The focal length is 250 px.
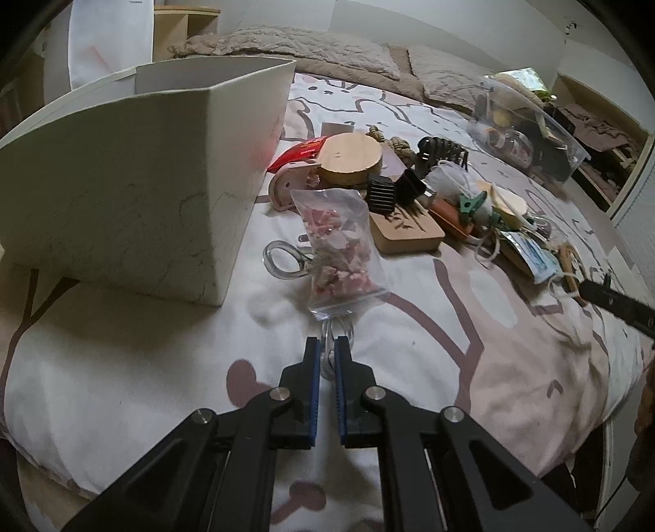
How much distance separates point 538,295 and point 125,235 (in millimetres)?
339

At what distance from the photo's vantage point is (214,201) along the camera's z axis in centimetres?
8.9

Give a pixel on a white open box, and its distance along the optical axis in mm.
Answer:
[123,197], 73 mm

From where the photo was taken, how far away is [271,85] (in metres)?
0.128

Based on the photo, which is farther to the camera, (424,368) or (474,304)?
(474,304)

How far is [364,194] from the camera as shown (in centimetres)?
21.6

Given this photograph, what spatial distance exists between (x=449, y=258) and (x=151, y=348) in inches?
9.02

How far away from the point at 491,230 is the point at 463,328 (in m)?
0.129

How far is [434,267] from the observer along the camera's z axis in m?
0.190

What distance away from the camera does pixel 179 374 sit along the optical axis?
10.5 centimetres

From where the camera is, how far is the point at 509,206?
21.5 centimetres

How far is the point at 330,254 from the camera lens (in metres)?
0.133

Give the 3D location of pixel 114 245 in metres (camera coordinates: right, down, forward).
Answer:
(-0.107, -0.018, 0.093)

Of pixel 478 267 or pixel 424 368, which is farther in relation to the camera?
pixel 478 267

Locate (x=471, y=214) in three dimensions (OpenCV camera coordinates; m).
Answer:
(0.135, -0.062, 0.199)

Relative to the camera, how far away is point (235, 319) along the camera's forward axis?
13.3 cm

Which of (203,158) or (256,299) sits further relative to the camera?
(256,299)

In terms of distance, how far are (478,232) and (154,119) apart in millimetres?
278
